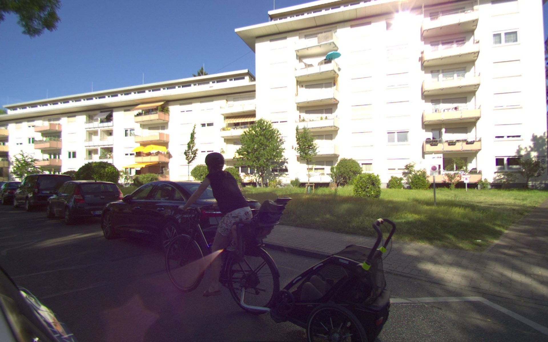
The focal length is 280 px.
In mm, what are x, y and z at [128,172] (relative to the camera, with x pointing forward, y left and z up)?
(37208, 18436, -291)

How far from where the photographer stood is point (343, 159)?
2968 cm

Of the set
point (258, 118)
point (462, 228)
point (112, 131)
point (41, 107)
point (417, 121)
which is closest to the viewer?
point (462, 228)

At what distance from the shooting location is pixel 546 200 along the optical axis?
1608 centimetres

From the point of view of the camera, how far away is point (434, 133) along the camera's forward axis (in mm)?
27351

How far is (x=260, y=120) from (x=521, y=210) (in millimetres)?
25370

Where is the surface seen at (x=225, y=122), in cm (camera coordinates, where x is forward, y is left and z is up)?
(3656, 569, 588)

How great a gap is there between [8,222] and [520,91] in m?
36.0

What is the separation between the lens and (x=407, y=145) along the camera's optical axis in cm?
2776

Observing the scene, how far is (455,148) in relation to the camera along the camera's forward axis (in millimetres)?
25063

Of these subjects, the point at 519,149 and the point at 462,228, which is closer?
the point at 462,228

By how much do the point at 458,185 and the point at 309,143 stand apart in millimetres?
14775

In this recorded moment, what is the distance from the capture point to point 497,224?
7.89 meters

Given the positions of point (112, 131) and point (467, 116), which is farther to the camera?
point (112, 131)

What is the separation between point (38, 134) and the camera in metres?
46.7

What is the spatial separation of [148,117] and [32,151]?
2641 centimetres

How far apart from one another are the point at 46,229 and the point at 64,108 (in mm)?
50762

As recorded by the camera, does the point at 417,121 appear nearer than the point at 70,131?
Yes

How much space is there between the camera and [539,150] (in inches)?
955

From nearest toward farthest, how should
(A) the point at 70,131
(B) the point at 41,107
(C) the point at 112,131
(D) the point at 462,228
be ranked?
(D) the point at 462,228 → (C) the point at 112,131 → (A) the point at 70,131 → (B) the point at 41,107

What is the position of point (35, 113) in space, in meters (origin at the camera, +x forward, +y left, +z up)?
(52.53, 43.21, 10.16)

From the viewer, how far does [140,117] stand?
134ft

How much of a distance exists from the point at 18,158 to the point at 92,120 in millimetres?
17397
